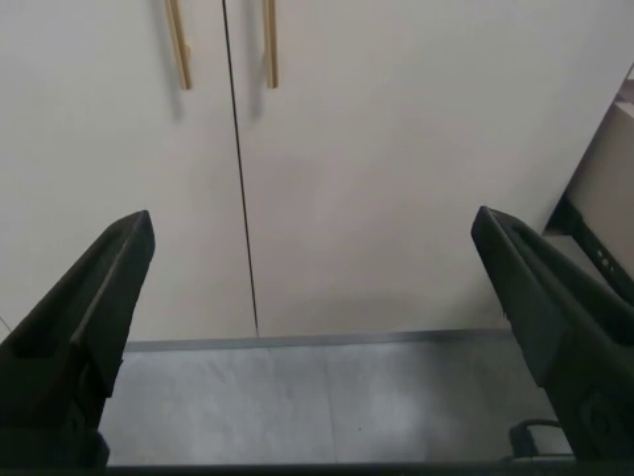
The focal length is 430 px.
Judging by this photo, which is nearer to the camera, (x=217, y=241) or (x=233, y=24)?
(x=233, y=24)

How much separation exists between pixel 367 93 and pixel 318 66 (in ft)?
0.198

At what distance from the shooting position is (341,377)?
0.841m

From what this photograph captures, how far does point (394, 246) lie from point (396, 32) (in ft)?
0.984

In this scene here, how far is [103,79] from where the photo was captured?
1.316 feet

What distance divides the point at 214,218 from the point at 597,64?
455 mm

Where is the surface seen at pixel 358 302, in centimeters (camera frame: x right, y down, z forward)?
(6.7, 10.6, 71.5)

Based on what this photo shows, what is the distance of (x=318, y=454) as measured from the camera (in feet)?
2.417

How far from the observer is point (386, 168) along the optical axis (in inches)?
20.58

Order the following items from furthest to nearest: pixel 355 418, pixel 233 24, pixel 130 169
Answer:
pixel 355 418 → pixel 130 169 → pixel 233 24

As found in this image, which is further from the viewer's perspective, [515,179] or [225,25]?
[515,179]

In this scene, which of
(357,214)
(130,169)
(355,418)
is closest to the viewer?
(130,169)

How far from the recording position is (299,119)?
1.514ft

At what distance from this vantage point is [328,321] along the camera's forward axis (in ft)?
2.456

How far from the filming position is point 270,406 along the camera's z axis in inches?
31.30

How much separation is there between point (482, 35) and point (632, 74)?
0.598ft

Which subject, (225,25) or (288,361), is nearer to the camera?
(225,25)

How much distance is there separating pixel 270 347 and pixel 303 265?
0.311 metres

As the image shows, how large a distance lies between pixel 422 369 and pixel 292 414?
270 millimetres

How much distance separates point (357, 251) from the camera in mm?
624

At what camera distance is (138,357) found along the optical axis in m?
0.844

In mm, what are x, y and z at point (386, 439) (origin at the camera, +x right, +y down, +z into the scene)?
(121, 357, 764)

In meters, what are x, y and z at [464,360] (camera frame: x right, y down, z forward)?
(0.292, 0.244, 0.876)
